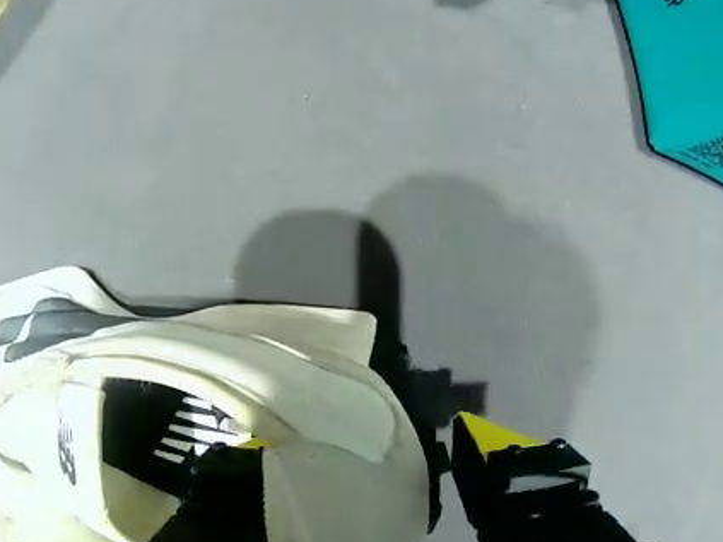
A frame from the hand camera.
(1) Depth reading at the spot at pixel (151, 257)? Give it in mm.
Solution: 155 mm
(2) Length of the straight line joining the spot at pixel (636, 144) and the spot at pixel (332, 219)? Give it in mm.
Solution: 179 mm
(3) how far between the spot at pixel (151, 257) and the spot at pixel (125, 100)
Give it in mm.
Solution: 97 mm
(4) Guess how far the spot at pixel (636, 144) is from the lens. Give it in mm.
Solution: 157 mm
